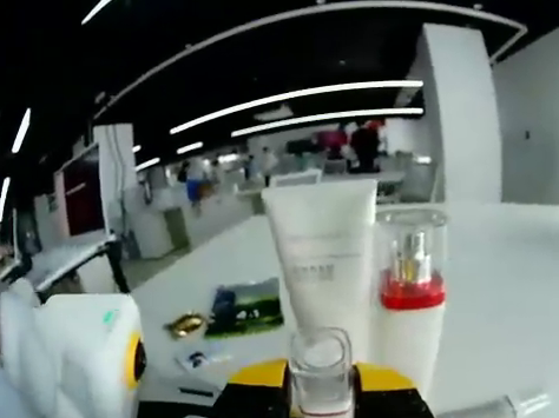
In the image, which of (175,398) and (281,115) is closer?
(175,398)

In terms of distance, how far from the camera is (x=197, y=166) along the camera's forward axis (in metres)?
3.490

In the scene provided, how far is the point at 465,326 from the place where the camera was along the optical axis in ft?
0.688

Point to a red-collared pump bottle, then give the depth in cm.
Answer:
[410, 294], 11.2 cm

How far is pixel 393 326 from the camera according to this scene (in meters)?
0.114

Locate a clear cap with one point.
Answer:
(321, 367)

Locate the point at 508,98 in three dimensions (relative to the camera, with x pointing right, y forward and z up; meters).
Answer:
(2.753, 1.958, 1.618)

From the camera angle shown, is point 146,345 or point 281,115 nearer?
point 146,345

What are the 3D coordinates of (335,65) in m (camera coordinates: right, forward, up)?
(0.756, 3.417, 2.297)

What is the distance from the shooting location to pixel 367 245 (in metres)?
0.122

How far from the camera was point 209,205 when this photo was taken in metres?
2.759

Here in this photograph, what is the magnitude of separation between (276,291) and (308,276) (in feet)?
0.958

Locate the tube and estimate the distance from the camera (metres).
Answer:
(321, 265), 0.129 metres

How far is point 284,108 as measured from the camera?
12.603ft

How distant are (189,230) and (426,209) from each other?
2.661 meters

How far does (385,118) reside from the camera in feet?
11.309

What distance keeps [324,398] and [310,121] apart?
399.8 centimetres

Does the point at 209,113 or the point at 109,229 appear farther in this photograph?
the point at 209,113

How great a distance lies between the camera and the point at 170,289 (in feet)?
1.618

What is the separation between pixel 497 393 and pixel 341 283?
191mm
